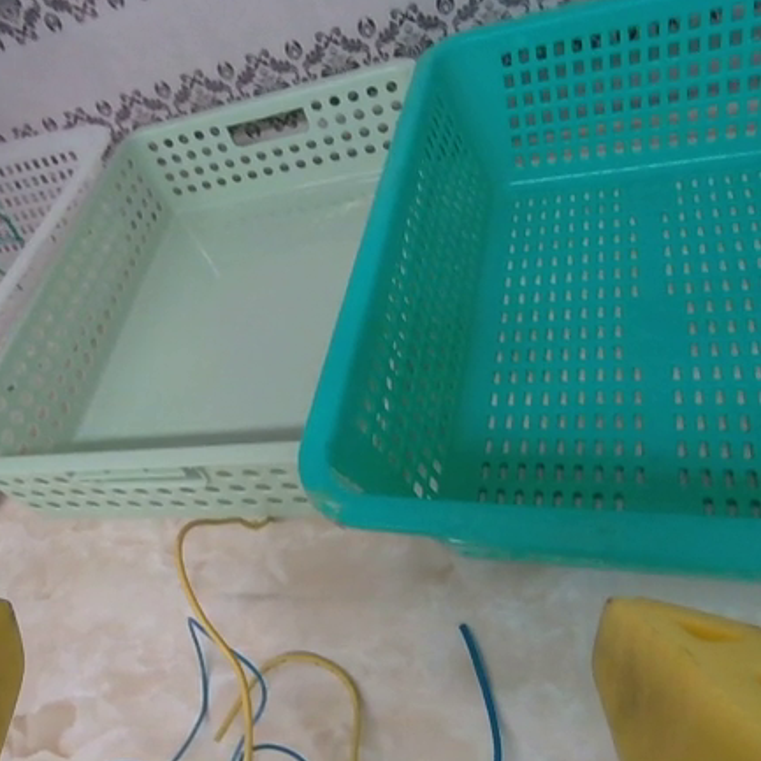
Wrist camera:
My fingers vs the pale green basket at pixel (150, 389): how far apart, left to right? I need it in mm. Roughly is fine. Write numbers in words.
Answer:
left by one hundred seven millimetres
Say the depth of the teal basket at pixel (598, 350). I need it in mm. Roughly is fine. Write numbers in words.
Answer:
three hundred seventy-six millimetres
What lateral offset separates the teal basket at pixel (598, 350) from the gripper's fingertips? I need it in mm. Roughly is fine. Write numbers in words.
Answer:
right by one hundred sixty-one millimetres
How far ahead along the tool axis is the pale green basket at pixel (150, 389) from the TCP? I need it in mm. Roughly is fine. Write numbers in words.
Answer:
three hundred sixty-five millimetres
